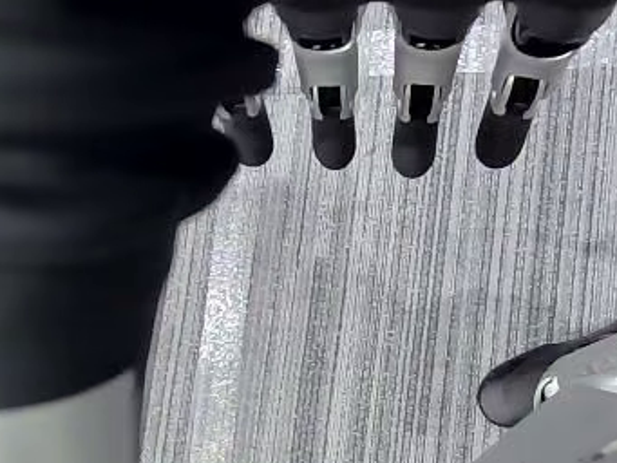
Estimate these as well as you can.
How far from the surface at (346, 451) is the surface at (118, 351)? 0.593 m
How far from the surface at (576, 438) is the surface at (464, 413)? 0.415 m
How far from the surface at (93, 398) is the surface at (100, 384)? 0.002 m
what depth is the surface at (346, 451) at 0.609 m
